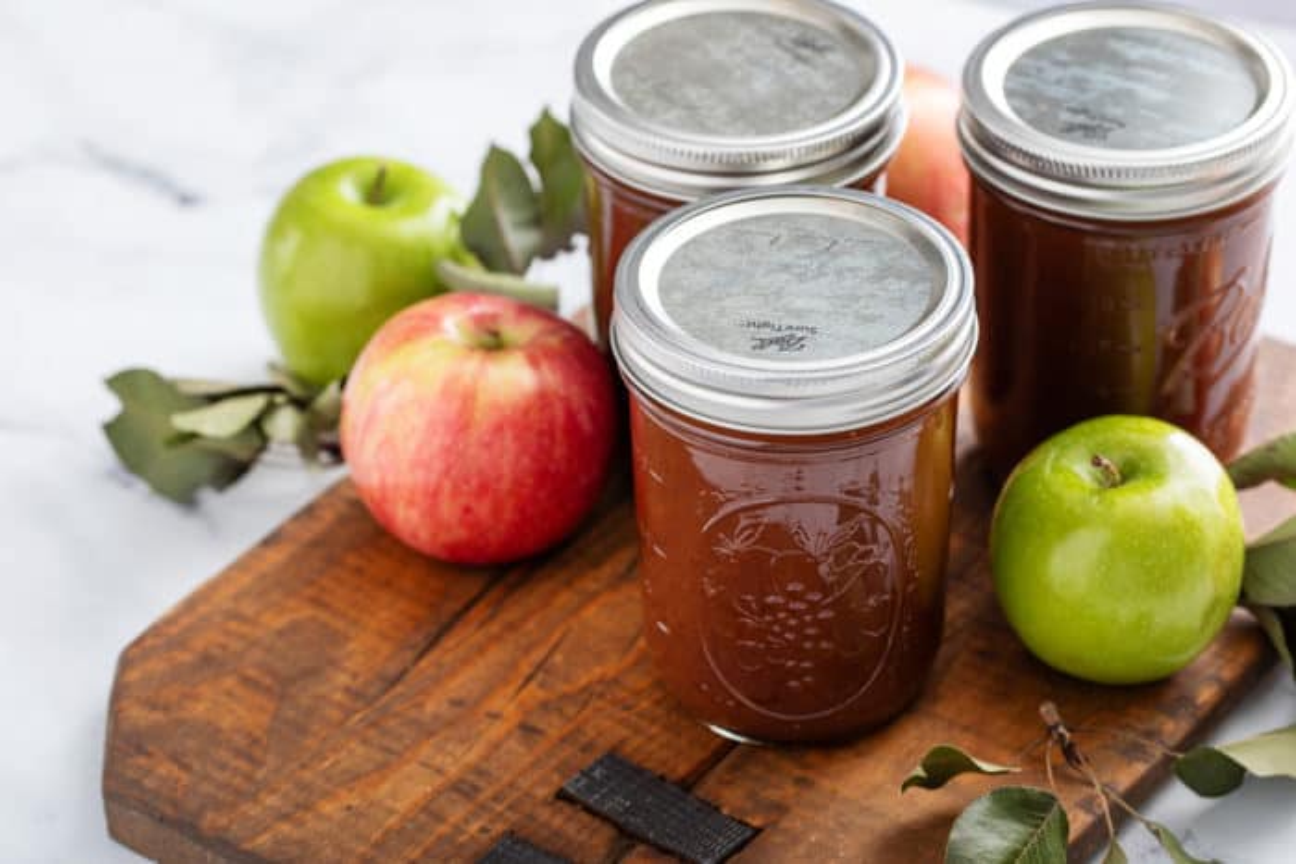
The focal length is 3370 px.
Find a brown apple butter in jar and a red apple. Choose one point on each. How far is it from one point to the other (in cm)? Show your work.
Brown apple butter in jar: at (795, 454), depth ≈ 71.4 cm
Red apple: at (478, 428), depth ≈ 80.3 cm
Difference in the image plane ≈ 7.2 cm
Depth difference = 80.3 - 71.4 = 8.9 cm
Straight-line distance = √(difference in the image plane² + depth difference²) = √(7.2² + 8.9²) = 11.4 cm
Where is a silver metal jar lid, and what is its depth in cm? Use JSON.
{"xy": [793, 309], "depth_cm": 72.7}
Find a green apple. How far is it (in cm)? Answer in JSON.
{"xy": [1117, 550], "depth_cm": 74.5}
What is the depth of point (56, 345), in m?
0.952
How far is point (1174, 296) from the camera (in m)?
0.786
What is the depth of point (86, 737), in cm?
81.4
